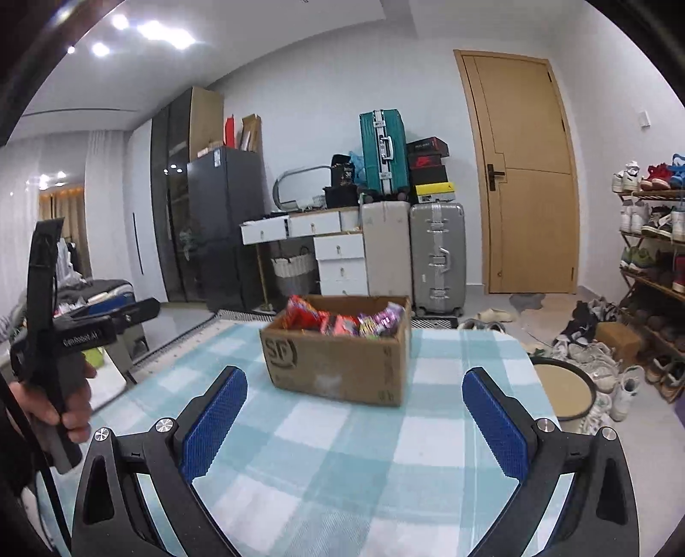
The picture puts the surface at (455,211) at a depth of 1.66 m.
The surface at (455,211) and the surface at (471,193) are 0.79 m apart.
The surface at (198,139) lies at a distance from the surface at (147,329) of about 2.21 m.
